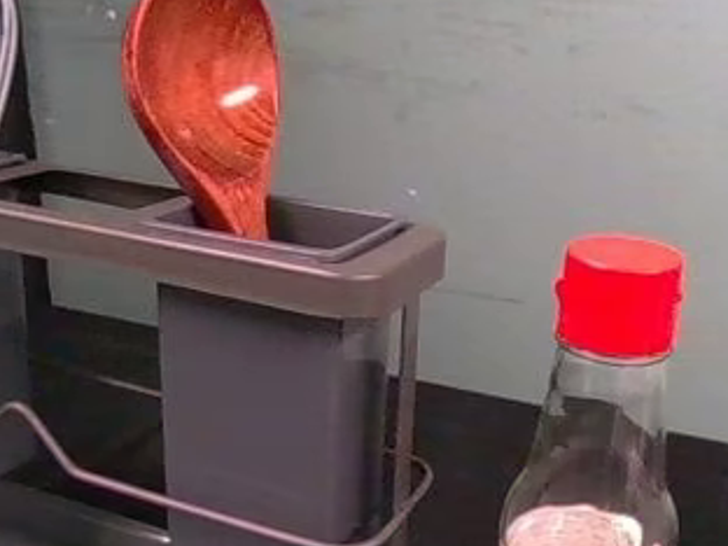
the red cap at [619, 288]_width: 2.9 centimeters.
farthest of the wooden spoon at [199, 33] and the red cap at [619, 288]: The wooden spoon.
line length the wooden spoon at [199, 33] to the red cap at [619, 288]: 14.5 centimeters.
